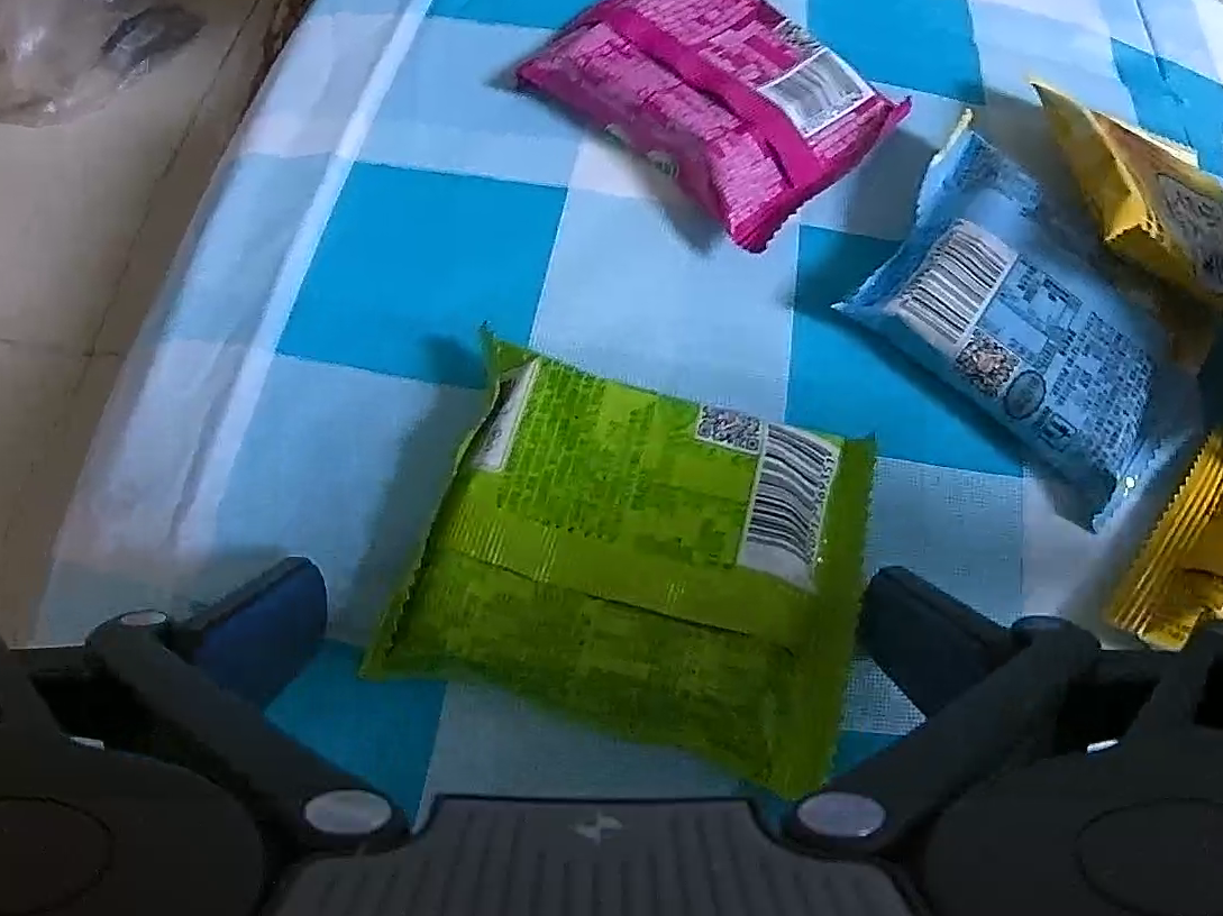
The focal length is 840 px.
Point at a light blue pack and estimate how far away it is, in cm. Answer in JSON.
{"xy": [1015, 326], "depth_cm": 16.0}
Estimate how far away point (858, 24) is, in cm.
22.1
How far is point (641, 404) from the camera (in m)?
0.152
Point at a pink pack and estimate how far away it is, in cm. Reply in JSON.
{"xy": [712, 101], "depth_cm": 18.5}
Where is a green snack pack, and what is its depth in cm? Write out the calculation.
Pixel: (622, 528)
Endpoints: (438, 505), (854, 625)
Size in pixels = sqrt((854 - 438)^2 + (625 - 505)^2) = 433 px
Real size: about 7.6 cm
Distance = focal length * real size / size in pixels = 840 * 7.6 / 433 = 14.7 cm
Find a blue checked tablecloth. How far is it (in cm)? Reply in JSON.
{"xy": [398, 236], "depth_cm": 18.5}
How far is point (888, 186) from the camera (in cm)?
19.3
